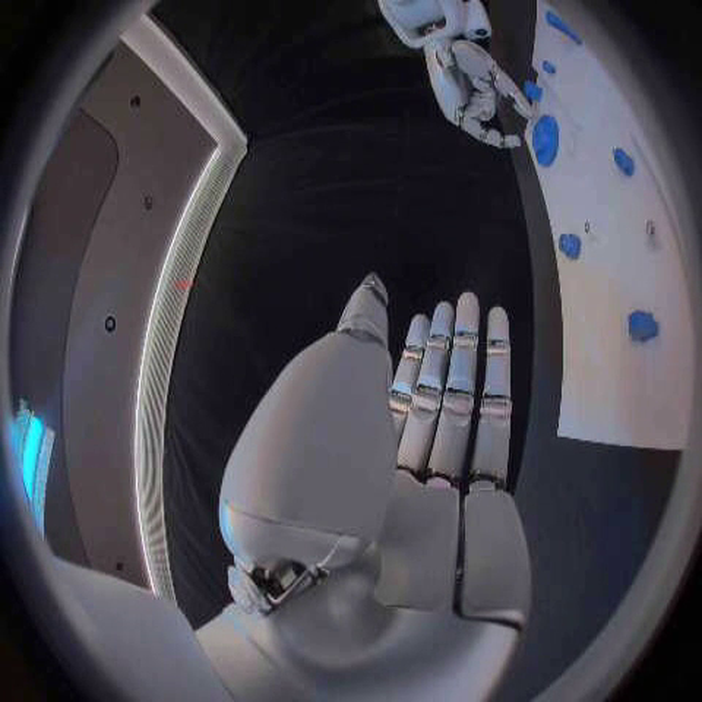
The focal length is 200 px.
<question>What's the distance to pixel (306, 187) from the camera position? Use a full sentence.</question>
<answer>The camera is separated from pixel (306, 187) by 26.0 in.</answer>
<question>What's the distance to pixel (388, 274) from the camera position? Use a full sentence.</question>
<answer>The camera is separated from pixel (388, 274) by 19.5 in.</answer>
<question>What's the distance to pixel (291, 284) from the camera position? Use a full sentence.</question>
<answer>The camera is separated from pixel (291, 284) by 23.0 in.</answer>
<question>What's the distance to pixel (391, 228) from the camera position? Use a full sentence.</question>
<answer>The camera is separated from pixel (391, 228) by 20.4 in.</answer>
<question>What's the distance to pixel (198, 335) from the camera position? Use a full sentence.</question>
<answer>The camera is separated from pixel (198, 335) by 27.3 in.</answer>
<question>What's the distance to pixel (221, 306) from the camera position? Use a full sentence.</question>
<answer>The camera is separated from pixel (221, 306) by 26.5 in.</answer>
